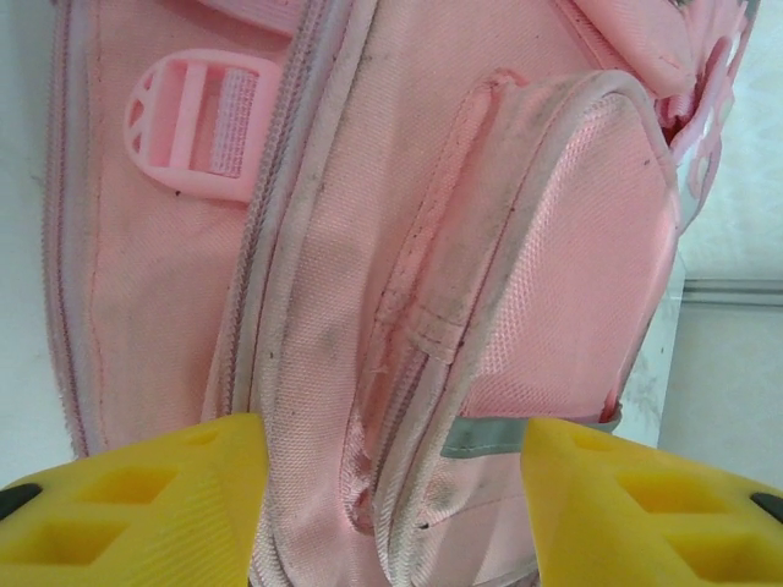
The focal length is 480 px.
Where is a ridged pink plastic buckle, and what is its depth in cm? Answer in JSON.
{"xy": [200, 107], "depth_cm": 12.1}
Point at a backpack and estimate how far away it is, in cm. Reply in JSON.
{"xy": [376, 225], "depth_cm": 11.2}
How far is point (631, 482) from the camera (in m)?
0.07
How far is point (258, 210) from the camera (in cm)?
9.8
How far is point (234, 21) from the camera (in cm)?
12.6
